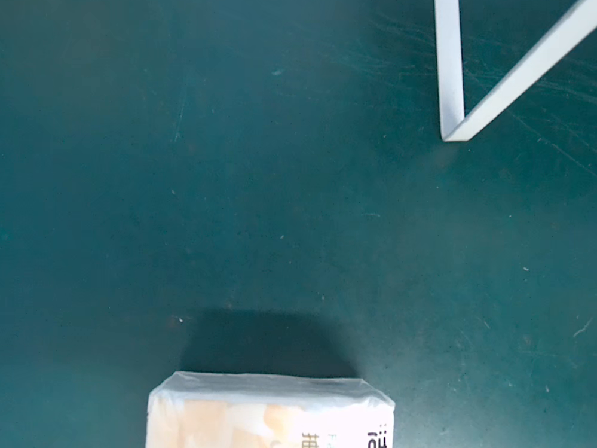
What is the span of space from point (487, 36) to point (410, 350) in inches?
5.88

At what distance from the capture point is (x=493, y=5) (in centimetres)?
21.0

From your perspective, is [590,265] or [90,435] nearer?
[90,435]

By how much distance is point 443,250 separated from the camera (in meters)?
0.193

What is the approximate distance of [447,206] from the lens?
0.196 m

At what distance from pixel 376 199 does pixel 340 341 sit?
6.5cm

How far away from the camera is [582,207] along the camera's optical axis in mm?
201

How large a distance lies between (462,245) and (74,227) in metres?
0.181

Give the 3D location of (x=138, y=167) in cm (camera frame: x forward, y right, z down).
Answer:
(18.7, -7.4, -2.3)

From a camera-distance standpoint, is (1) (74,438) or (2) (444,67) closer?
(1) (74,438)

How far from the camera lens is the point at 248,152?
0.192 metres

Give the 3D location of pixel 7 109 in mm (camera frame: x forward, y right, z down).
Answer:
(186, -132, -48)

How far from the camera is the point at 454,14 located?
0.681 ft

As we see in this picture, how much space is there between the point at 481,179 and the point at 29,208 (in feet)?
0.694

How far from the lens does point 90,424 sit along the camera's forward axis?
0.561ft

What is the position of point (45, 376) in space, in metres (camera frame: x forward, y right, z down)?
(0.172, -0.113, 0.064)

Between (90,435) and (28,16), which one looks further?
(28,16)

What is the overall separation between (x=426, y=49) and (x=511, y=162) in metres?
0.067

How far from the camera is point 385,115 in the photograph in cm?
19.9

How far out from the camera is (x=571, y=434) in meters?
0.186

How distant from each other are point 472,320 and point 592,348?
6.2 centimetres
